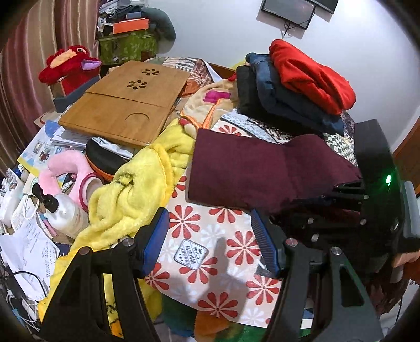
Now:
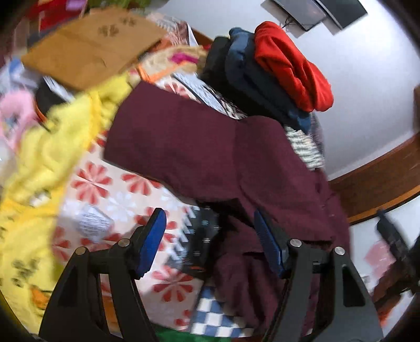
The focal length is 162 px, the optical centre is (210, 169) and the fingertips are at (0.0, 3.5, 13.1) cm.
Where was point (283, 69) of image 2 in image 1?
[307, 85]
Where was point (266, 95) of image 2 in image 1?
[300, 112]
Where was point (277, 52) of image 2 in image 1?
[298, 72]
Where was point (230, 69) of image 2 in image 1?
[264, 99]
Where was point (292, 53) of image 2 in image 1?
[309, 69]
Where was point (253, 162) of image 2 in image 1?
[307, 176]
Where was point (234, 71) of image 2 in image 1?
[268, 100]
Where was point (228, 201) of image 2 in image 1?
[295, 213]
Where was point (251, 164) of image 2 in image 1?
[306, 178]
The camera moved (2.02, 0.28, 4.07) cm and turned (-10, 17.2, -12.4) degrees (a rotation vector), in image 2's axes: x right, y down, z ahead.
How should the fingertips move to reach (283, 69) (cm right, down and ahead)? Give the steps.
Match in image 1: (307, 85)
Lens distortion: too large to triangulate
Estimated depth ≈ 20.6 cm
Right of the camera ≈ 11.9 cm
Down from the camera ≈ -16.3 cm
Offset = (right, down, depth) − fingertips = (11.9, -16.3, 20.6) − (0.0, 3.5, 13.1) = (11.9, -19.8, 7.5) cm
Between the fingers? no
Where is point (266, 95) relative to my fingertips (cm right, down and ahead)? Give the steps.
Match in image 1: (300, 112)
Lens distortion: too large to triangulate
Estimated depth ≈ 27.5 cm
Right of the camera ≈ 10.7 cm
Down from the camera ≈ -14.3 cm
Offset = (right, down, depth) − fingertips = (10.7, -14.3, 27.5) − (0.0, 3.5, 13.1) = (10.7, -17.8, 14.4) cm
Between the fingers? no
